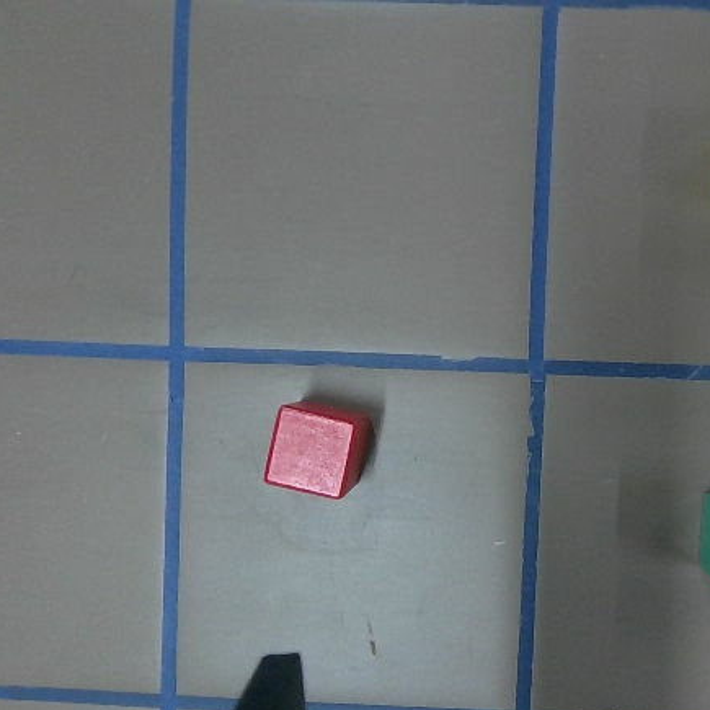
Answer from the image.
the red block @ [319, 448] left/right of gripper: left
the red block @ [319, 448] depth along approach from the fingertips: 289mm
